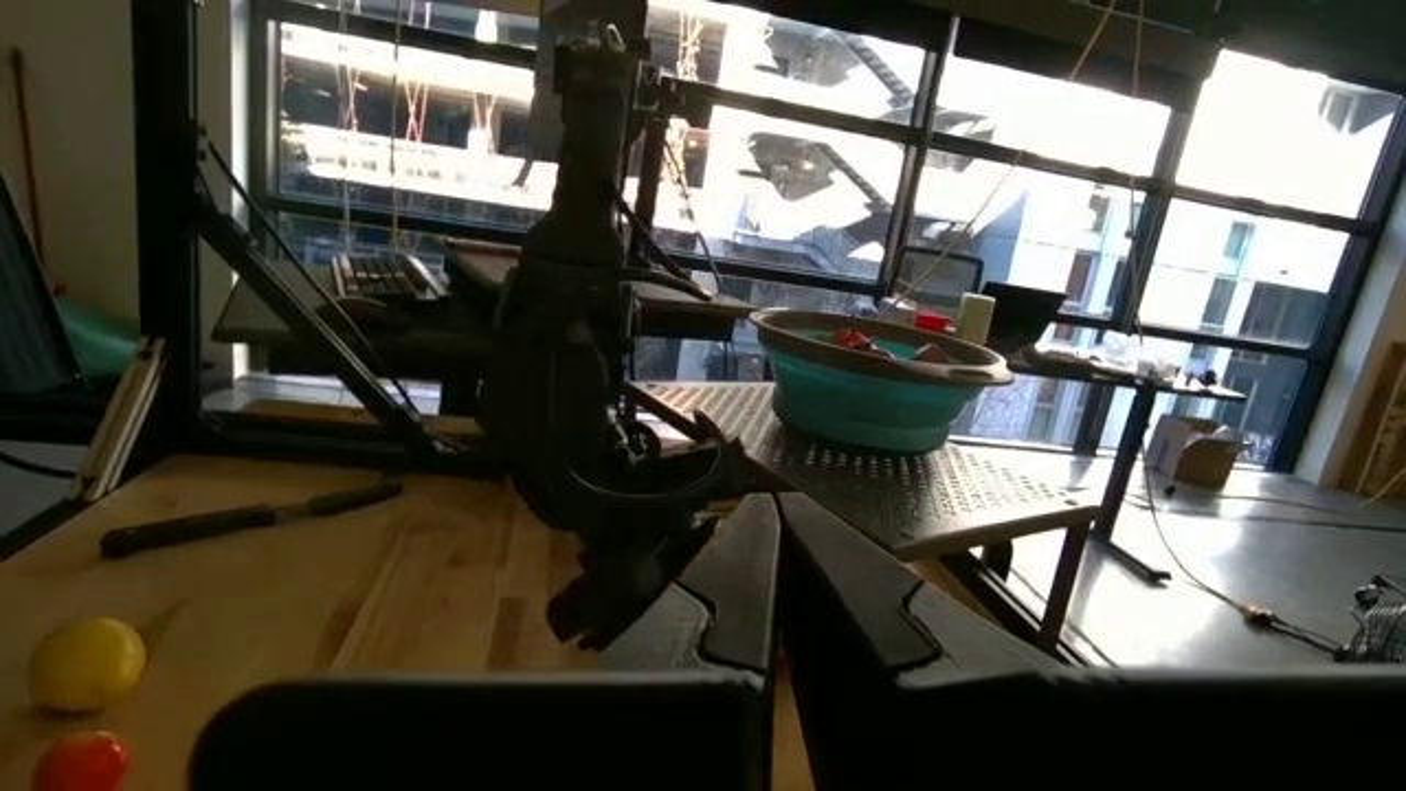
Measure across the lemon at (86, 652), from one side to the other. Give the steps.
True span: about 4.3 cm
Opposite edges: (86, 620), (86, 710)
Span in the image = 710 - 620 = 90 px
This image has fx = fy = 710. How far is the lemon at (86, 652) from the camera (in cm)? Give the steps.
Distance from the camera = focal length * true span / span in the image = 710 * 4.3 / 90 = 33.9 cm
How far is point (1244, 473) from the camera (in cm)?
471.9
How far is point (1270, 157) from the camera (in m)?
3.88
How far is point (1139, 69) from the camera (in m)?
3.65
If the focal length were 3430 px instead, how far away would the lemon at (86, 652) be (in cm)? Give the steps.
Distance from the camera = focal length * true span / span in the image = 3430 * 4.3 / 90 = 163.9 cm
